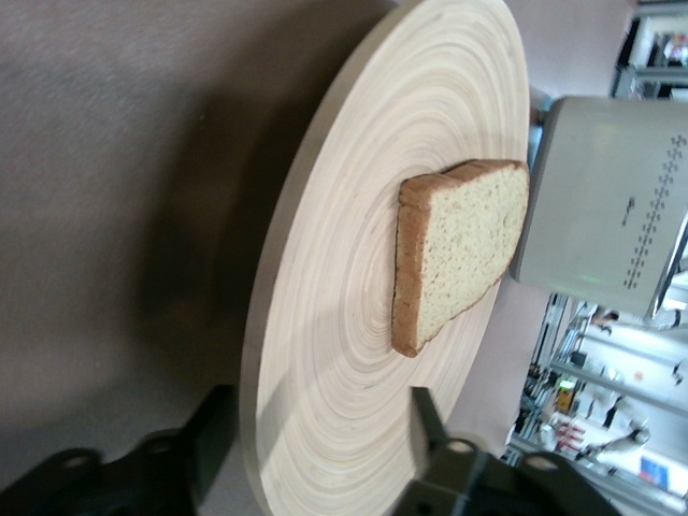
Tell me the distance from the viewpoint to the spot at pixel (65, 216). Tell me briefly. From the viewpoint of this photo, the spot at pixel (65, 216) is 0.108 m away.
Tell me the distance from the viewpoint to the toast located at (457, 253). Tell me briefly. From the viewpoint of this photo, the toast located at (457, 253) is 0.276 m away.
Tell me the distance from the viewpoint to the plate located at (355, 269). Tell me briefly. From the viewpoint of this photo, the plate located at (355, 269) is 0.210 m away.
Tell me the distance from the viewpoint to the spot at pixel (354, 198). Tell me briefly. From the viewpoint of this photo, the spot at pixel (354, 198) is 0.189 m away.
Tell me the distance from the viewpoint to the spot at pixel (134, 499). Tell me briefly. From the viewpoint of this photo, the spot at pixel (134, 499) is 0.086 m away.
